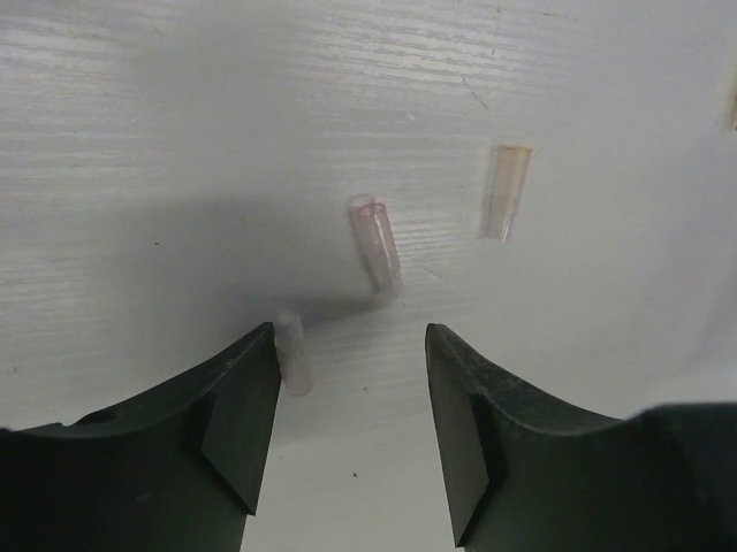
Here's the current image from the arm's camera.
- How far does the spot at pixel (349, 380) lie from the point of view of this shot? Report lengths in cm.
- 17.1 cm
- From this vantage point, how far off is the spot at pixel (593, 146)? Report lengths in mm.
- 164 mm
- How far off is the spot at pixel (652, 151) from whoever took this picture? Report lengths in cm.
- 17.4 cm
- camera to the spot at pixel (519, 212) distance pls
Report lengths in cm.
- 16.6 cm
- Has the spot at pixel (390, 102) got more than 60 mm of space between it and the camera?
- Yes
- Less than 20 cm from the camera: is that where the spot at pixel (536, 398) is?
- Yes
